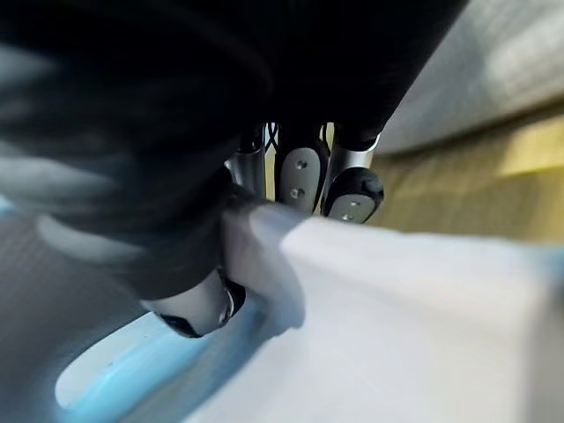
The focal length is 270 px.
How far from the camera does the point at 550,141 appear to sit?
121mm

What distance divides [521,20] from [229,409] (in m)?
0.20

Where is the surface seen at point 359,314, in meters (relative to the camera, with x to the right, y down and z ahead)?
(0.021, 0.023, 0.066)

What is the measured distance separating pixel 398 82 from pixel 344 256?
0.148 ft

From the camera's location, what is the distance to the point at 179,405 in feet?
0.24

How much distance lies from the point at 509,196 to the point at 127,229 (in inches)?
6.30

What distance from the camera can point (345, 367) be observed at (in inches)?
2.50

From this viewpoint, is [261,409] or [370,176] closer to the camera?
[261,409]

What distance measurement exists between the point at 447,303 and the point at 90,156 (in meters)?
0.07

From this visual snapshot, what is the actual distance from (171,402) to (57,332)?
0.116 feet

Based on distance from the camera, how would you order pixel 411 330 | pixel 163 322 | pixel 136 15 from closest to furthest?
pixel 136 15
pixel 411 330
pixel 163 322

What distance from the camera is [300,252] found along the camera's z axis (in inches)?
2.83

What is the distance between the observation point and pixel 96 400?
75 mm

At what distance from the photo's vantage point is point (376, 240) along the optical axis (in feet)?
0.22

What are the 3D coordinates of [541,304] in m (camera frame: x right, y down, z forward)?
(0.053, 0.016, 0.051)

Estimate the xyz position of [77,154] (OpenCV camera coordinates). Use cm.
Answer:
(-3.2, -1.1, 4.3)

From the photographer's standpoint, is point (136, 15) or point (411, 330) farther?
point (411, 330)

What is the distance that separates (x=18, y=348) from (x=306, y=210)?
10.0 cm

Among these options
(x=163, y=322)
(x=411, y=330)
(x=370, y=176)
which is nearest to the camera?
(x=411, y=330)

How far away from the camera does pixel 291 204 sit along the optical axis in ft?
0.38

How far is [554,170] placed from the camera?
0.11m

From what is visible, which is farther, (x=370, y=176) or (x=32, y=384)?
(x=370, y=176)

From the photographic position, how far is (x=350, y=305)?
67 mm
